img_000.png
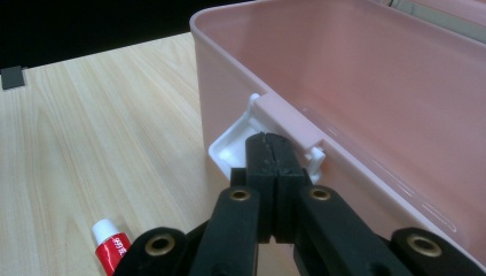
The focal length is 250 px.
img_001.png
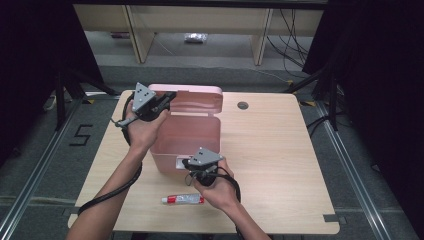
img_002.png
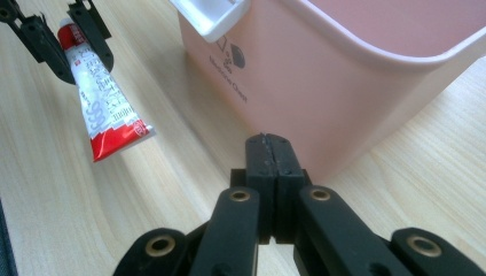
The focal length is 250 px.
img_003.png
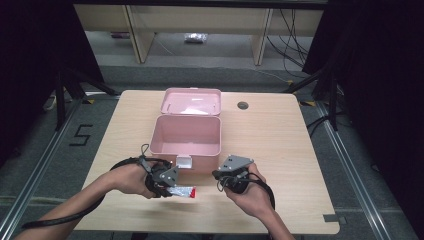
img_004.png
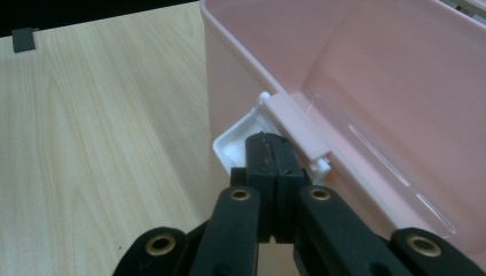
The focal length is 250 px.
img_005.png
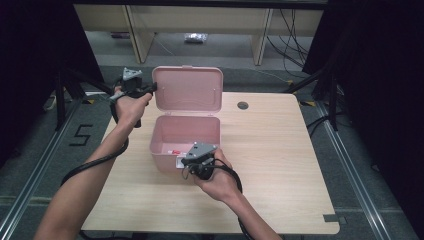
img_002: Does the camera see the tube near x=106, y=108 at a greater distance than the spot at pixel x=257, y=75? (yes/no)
no

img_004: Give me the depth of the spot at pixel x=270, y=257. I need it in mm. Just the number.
187

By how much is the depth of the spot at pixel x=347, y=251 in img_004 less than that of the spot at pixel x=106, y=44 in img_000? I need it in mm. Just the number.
338

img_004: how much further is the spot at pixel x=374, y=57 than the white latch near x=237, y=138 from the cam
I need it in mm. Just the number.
122

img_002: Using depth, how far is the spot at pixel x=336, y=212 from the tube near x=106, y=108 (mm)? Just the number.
129

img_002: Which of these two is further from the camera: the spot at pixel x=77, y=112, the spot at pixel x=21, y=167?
spot at pixel x=77, y=112

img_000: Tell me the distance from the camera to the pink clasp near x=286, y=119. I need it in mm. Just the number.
99

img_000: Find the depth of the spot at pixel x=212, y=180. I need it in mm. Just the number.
229

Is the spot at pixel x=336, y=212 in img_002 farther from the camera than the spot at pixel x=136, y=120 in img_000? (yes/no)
no

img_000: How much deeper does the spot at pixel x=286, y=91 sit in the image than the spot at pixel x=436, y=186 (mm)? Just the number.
71

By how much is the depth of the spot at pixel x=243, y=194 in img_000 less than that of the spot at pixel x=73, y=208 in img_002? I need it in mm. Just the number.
108

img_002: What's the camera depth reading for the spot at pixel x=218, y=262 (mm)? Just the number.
48

